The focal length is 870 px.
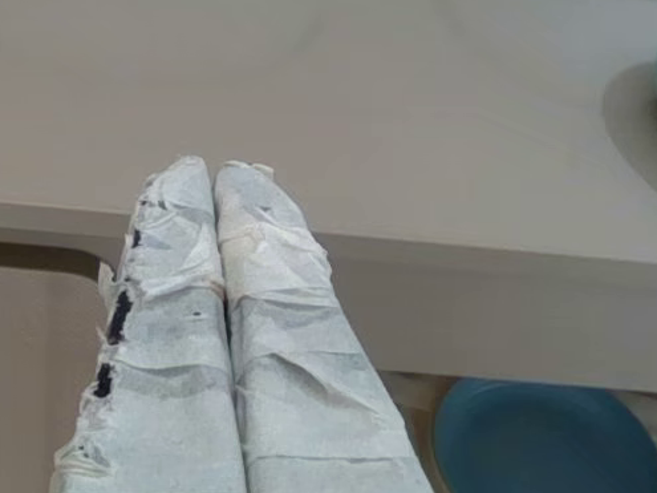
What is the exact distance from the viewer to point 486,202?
1.377 ft

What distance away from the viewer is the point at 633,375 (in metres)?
0.479

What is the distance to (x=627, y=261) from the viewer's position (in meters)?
0.415

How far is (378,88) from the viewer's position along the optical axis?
47.1 cm

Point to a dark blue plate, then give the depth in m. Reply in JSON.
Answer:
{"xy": [548, 472], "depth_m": 0.809}

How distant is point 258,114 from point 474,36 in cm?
17.0

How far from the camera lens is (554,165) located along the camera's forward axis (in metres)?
0.455

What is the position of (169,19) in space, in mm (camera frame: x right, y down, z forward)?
(-89, -127, 475)

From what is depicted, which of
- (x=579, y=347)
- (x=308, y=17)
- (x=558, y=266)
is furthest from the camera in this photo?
(x=308, y=17)

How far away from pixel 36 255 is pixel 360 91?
19.4cm

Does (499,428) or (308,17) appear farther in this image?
(499,428)

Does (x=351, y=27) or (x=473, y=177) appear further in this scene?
(x=351, y=27)

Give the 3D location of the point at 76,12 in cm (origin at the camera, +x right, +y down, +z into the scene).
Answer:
(-13.8, -13.0, 46.2)

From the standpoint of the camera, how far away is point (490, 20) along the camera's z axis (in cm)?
55.4

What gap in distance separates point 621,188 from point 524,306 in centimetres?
7.9

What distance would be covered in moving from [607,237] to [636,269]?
0.018 metres

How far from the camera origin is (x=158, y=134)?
399 mm

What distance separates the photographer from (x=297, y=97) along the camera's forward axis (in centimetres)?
44.8
